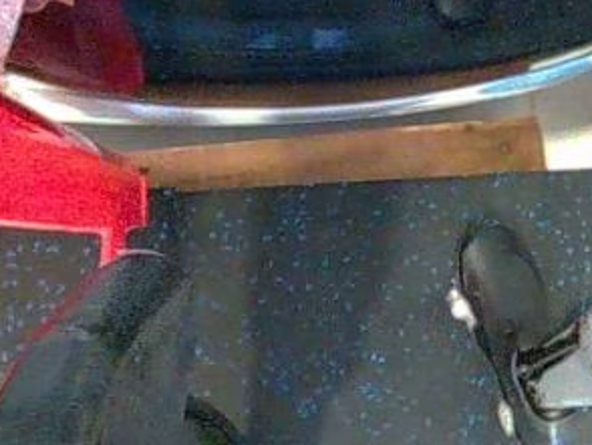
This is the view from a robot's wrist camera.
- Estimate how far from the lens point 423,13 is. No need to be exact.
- Around 684 millimetres.
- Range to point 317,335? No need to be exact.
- It's about 686 millimetres away.
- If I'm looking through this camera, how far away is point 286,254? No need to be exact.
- Maybe 696 millimetres.
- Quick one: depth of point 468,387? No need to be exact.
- I'd say 705 millimetres.
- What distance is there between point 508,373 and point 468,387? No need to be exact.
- My estimate is 39 millimetres.
